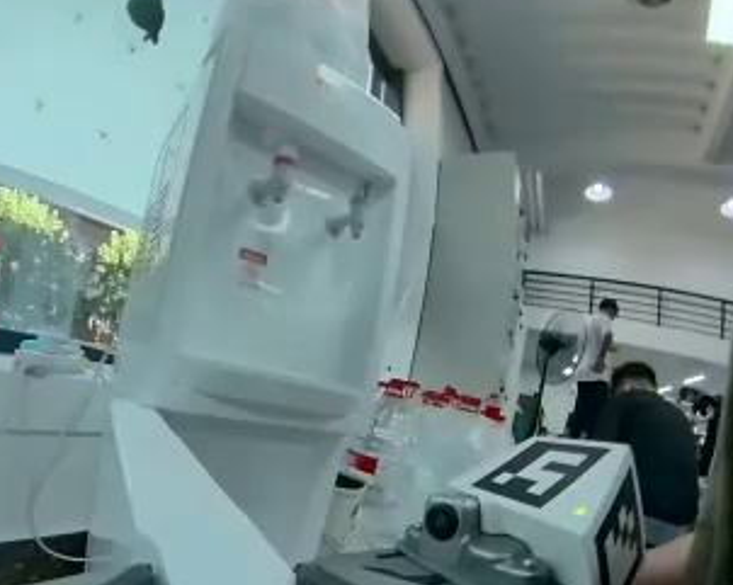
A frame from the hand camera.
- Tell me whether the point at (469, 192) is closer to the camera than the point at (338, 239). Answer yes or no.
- no
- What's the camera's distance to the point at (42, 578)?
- 311mm
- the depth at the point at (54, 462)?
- 382mm
